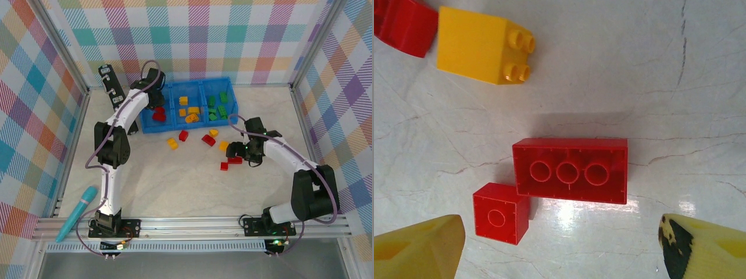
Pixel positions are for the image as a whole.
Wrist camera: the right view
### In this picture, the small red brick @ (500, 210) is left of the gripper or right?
left

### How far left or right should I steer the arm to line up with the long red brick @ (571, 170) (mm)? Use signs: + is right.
6

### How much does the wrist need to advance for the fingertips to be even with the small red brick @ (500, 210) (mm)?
42

